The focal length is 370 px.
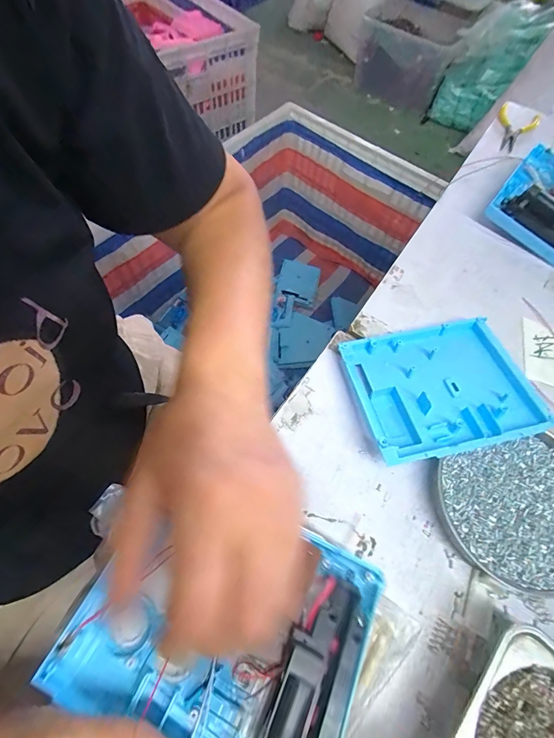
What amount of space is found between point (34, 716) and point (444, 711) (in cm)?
25.4

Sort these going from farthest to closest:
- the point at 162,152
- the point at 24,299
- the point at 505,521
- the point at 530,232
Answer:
1. the point at 530,232
2. the point at 505,521
3. the point at 162,152
4. the point at 24,299

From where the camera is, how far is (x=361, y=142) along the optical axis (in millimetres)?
958

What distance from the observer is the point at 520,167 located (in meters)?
0.463

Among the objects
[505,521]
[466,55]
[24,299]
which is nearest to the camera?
[24,299]

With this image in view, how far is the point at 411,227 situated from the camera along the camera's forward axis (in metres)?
1.018

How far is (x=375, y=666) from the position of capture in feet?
0.789

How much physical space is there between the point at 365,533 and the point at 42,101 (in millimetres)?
347

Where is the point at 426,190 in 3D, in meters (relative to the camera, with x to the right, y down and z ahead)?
(0.389, -0.466, 0.928)

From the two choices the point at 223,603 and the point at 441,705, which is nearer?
the point at 223,603

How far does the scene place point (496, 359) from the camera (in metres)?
0.357

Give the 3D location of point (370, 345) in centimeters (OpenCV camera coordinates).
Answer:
(9.4, -2.4, 36.5)

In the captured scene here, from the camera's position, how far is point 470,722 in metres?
0.227

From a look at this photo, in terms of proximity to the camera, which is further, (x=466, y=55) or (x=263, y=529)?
(x=466, y=55)

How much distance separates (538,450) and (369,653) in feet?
0.736

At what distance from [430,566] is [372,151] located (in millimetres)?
989

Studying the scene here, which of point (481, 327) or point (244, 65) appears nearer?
point (481, 327)

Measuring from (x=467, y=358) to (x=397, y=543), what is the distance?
0.187 m

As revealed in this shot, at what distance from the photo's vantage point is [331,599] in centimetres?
22.5

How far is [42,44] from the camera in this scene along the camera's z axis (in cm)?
16.1

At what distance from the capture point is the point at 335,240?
125.6cm

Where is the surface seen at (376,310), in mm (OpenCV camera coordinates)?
(109, -64, 395)

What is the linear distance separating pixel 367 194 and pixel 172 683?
3.645 feet
